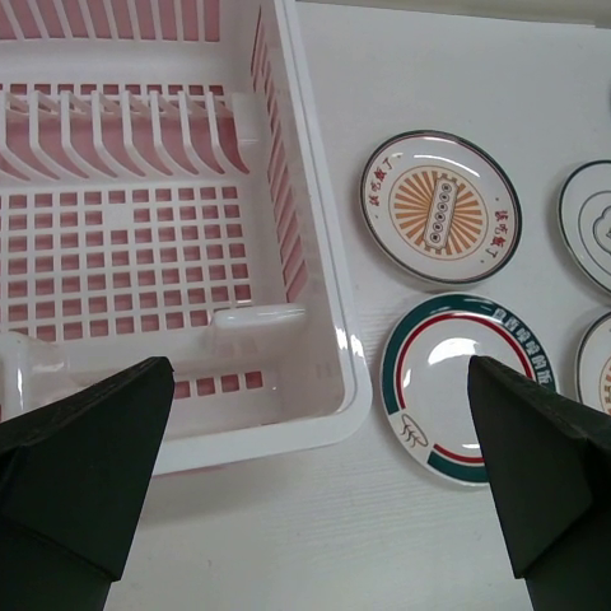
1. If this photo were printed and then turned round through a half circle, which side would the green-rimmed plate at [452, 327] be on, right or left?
left
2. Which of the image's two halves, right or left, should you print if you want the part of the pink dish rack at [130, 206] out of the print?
right
